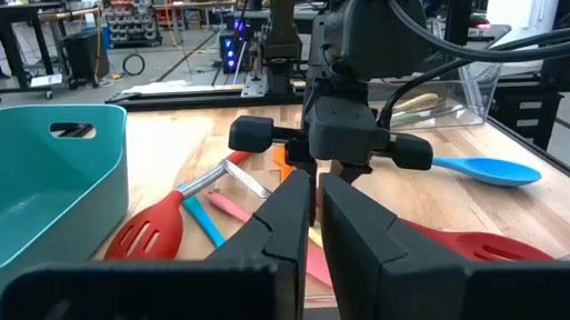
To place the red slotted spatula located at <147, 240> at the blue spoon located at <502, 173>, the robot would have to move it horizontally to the right in the image.
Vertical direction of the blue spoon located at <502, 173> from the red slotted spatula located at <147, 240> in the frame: up
